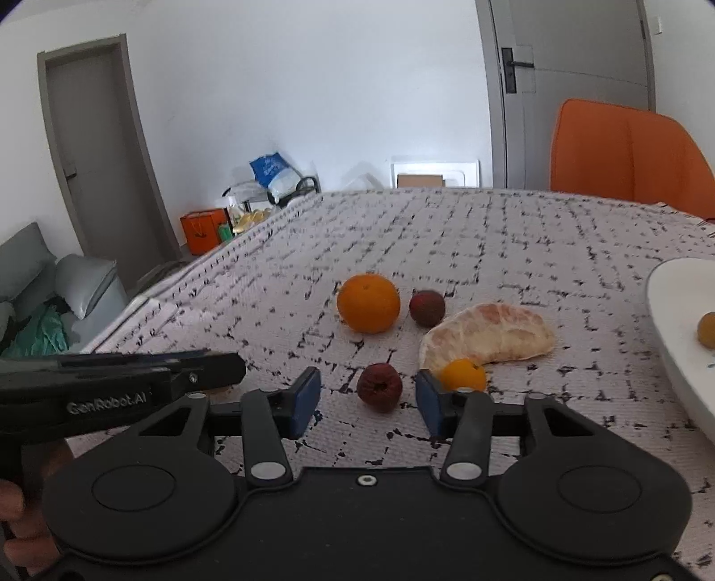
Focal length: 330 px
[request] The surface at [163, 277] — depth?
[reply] 217.3 cm
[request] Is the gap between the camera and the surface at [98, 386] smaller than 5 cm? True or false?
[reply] False
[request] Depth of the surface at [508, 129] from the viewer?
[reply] 135.7 cm
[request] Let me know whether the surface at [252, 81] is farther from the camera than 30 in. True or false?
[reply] True
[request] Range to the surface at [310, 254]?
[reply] 34.5 cm
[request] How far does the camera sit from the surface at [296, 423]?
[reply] 8.8 cm
